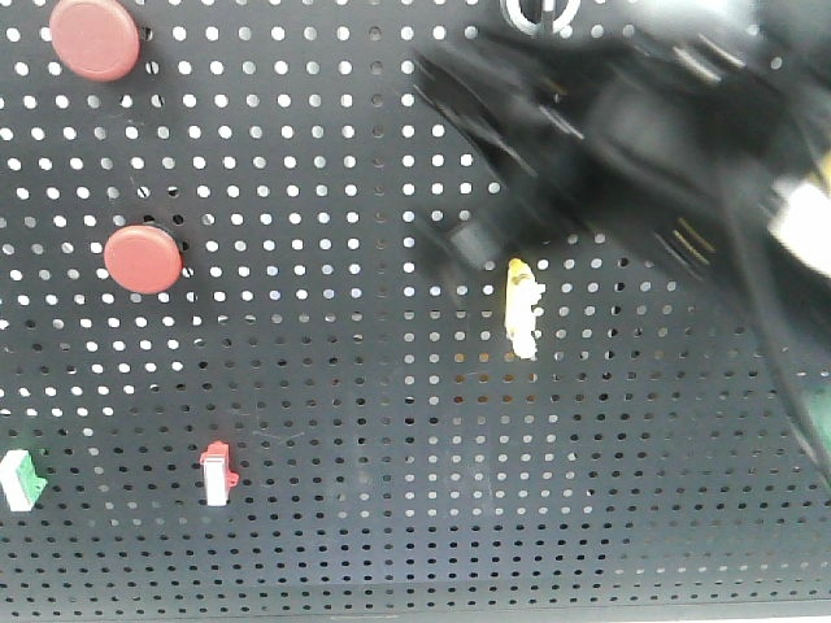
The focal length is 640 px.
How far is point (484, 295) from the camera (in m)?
0.383
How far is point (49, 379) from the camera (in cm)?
39.4
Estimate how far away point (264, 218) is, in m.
0.353
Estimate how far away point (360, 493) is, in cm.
44.5
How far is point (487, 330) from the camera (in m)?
0.393
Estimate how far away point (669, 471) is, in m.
0.446
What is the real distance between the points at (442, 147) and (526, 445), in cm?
20.9
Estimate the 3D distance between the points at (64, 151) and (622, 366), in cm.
34.6
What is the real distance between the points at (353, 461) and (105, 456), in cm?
16.4
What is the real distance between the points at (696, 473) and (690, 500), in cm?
2.5
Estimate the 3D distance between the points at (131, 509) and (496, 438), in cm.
25.8
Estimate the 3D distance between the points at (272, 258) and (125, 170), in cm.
8.9
